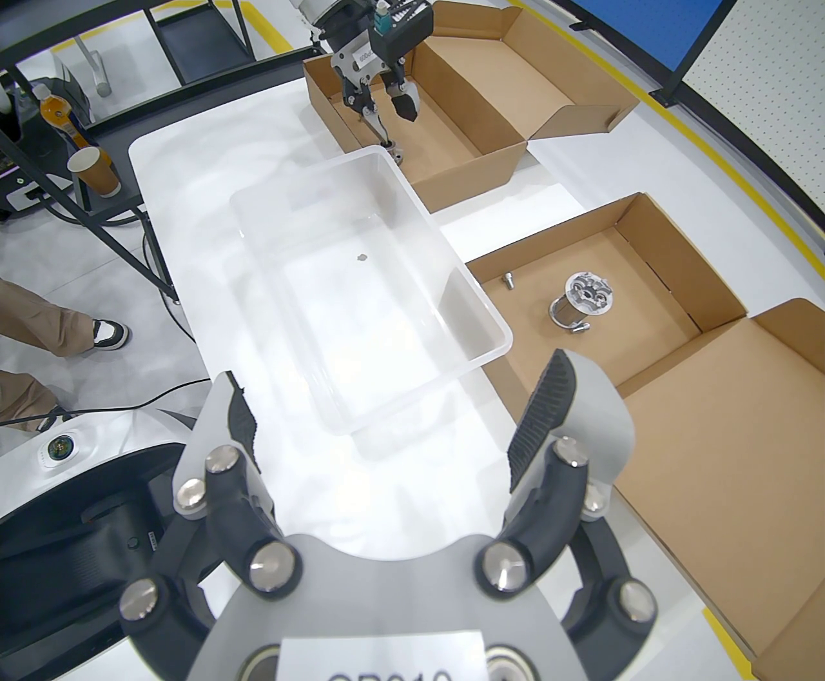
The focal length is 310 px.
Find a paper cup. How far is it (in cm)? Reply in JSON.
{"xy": [95, 168], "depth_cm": 61.5}
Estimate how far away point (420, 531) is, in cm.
31.9
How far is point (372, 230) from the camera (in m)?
0.44
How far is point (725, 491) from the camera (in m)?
0.26
